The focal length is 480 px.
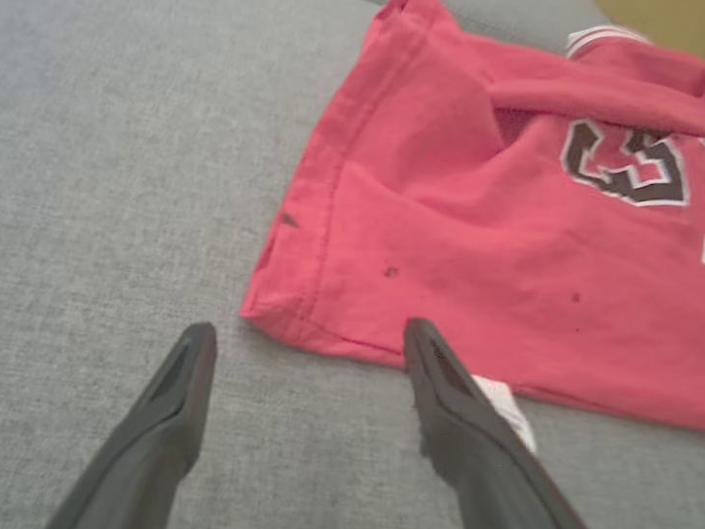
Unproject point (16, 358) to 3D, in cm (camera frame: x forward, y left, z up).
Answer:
(11.0, 8.5, -2.3)

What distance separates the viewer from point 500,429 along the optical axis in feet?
0.251

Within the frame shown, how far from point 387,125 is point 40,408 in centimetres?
15.1

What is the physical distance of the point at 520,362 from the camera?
0.164 meters

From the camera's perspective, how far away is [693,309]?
20.2 cm

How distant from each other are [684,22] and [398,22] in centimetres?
64.6

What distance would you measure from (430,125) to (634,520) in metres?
0.155

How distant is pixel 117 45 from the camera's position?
0.642 feet

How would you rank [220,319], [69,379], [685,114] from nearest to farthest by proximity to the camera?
[69,379] → [220,319] → [685,114]

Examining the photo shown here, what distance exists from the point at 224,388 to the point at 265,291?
0.030 metres

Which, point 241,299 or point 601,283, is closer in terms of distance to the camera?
point 241,299

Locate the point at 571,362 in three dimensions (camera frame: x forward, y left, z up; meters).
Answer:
(0.170, -0.076, -0.034)

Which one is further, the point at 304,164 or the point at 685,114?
the point at 685,114

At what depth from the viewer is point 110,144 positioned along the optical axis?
0.526ft

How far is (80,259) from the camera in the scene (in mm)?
131

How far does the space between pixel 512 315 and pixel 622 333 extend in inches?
1.80

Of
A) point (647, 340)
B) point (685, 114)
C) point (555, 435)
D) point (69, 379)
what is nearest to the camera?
point (69, 379)

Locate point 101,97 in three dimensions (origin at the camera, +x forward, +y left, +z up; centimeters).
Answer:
(17.2, 9.3, 6.2)

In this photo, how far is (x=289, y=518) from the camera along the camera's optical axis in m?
0.115

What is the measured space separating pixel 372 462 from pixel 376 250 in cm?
6.9

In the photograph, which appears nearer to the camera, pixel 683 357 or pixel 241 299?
pixel 241 299

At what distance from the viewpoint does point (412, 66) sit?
197mm

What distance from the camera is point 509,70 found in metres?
0.266
